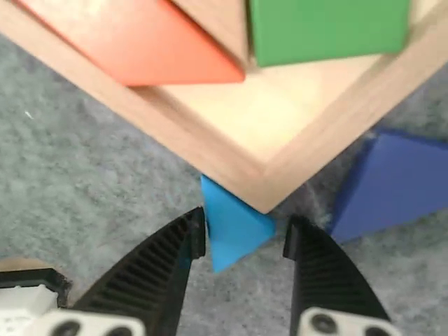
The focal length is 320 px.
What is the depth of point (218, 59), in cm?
8.9
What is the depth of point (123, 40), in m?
0.09
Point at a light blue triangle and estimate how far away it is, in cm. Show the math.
Pixel: (234, 226)
Edge pixels: (207, 224), (267, 215)
Apparent span = √((267 − 207)² + (224 − 215)²) = 61 px
True span ≈ 2.4 cm
Depth = focal length × true span / apparent span = 320 × 2.4 / 61 = 12.6 cm
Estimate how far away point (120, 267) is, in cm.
9.3
